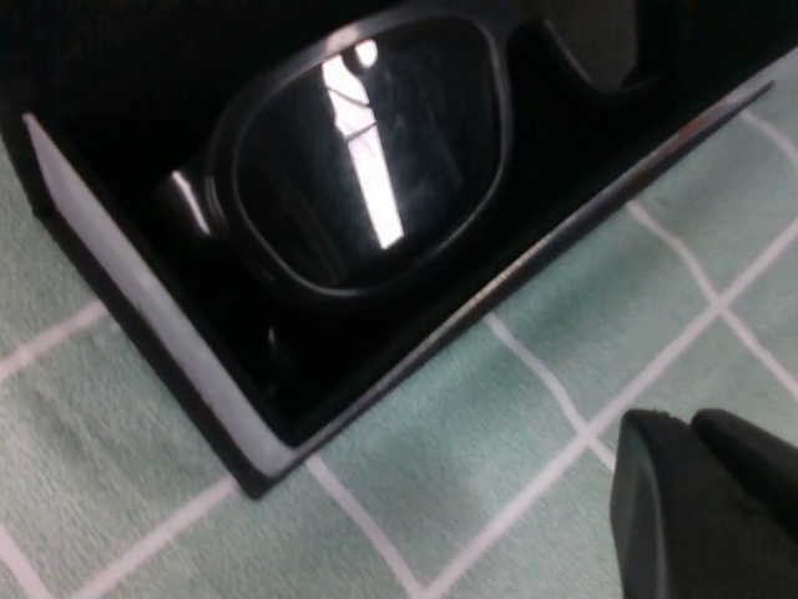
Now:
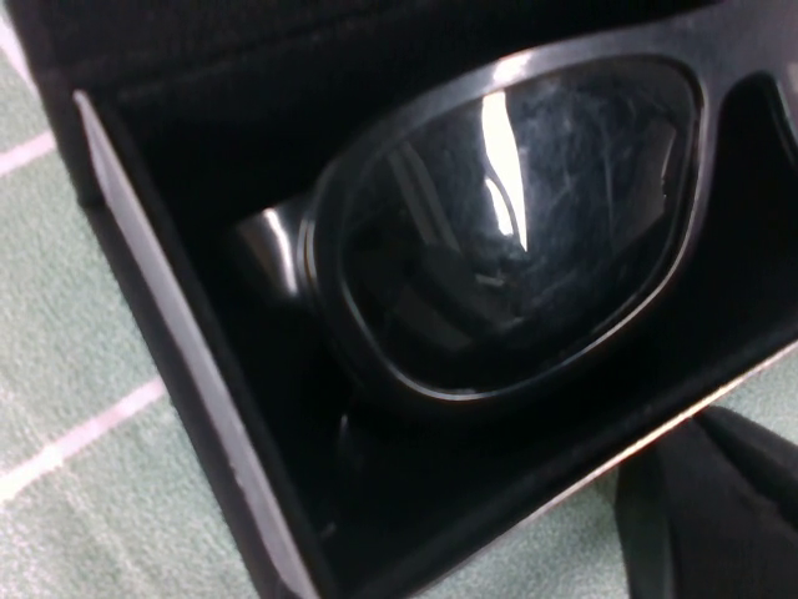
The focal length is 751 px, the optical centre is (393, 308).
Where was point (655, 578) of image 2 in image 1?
on the gripper
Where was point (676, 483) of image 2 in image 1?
on the gripper
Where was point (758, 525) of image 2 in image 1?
on the gripper
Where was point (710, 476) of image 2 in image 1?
on the gripper
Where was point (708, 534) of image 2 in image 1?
on the gripper
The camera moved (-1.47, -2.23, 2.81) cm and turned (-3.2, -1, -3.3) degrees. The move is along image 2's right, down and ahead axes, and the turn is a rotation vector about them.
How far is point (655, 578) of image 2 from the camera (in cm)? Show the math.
Same point in image 1: it moves with the camera, so can't triangulate
Estimated depth ≈ 6.7 cm
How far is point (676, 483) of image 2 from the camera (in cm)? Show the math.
Same point in image 1: it moves with the camera, so can't triangulate
Estimated depth ≈ 8.7 cm
